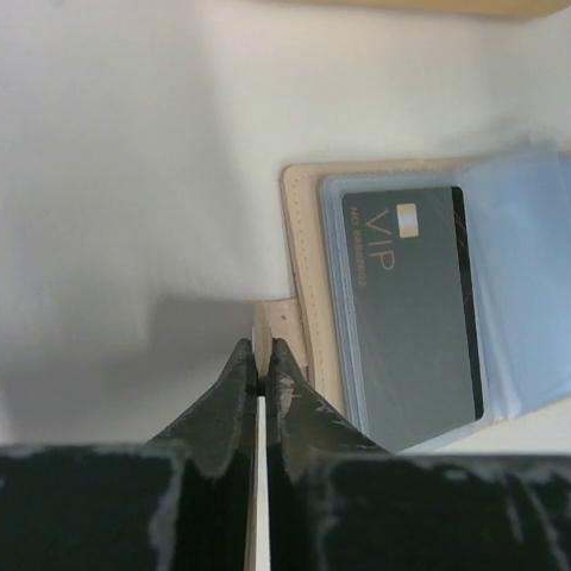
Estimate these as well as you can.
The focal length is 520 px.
1. Let me know the length of the black credit card.
8.6 cm
2. Find the distance between the black credit card and the camera.
17.5 cm
